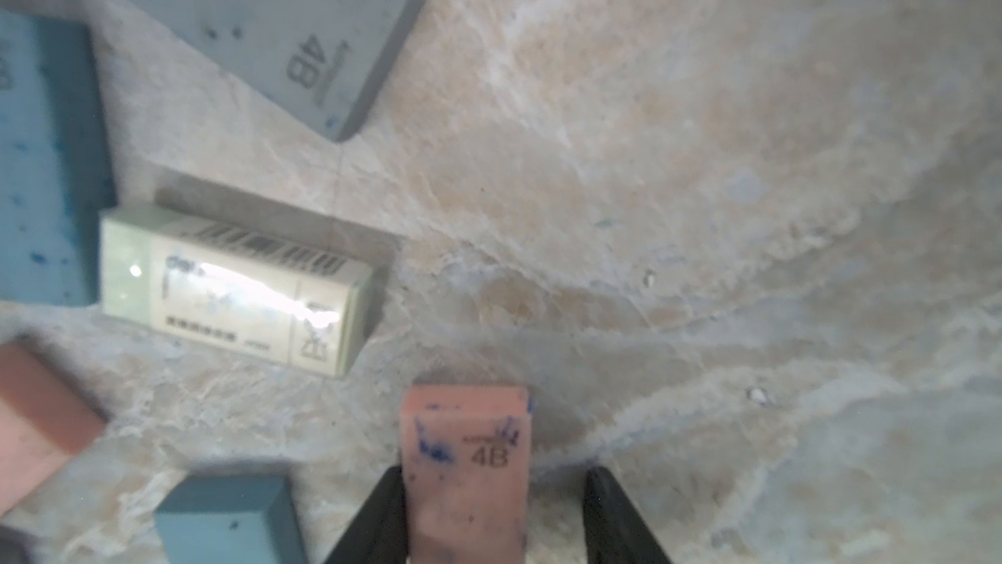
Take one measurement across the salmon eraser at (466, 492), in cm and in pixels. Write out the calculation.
Real size ≈ 2.4 cm
Opposite edges: (406, 492), (527, 494)
Size in the image = sqrt((527 - 406)^2 + (494 - 492)^2) = 121 px
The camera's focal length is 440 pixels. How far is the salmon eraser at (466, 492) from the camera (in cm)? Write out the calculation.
Depth = focal length * real size / size in the image = 440 * 2.4 / 121 = 8.7 cm
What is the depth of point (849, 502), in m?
0.096
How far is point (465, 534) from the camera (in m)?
0.088
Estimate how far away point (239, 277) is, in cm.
7.2
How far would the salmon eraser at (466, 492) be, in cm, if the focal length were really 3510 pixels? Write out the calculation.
Depth = focal length * real size / size in the image = 3510 * 2.4 / 121 = 69.6 cm
